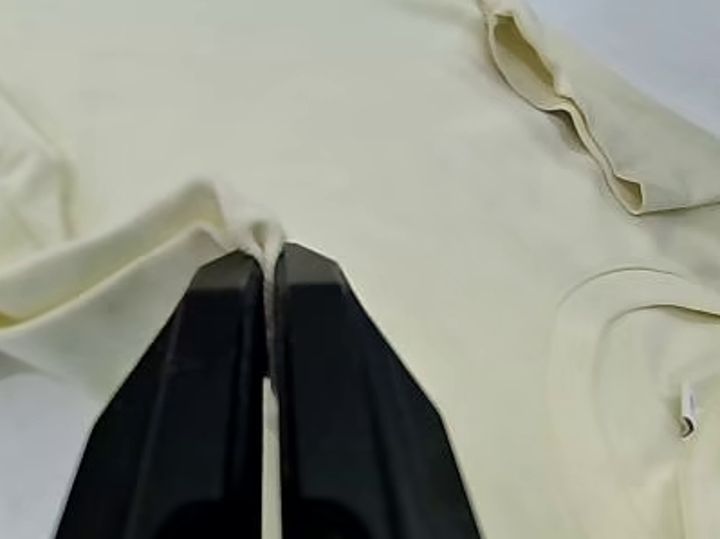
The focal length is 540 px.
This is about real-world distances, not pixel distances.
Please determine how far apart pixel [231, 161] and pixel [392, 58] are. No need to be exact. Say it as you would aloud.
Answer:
Twelve centimetres
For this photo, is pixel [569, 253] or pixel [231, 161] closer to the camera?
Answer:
Pixel [231, 161]
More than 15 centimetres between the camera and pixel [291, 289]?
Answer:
No
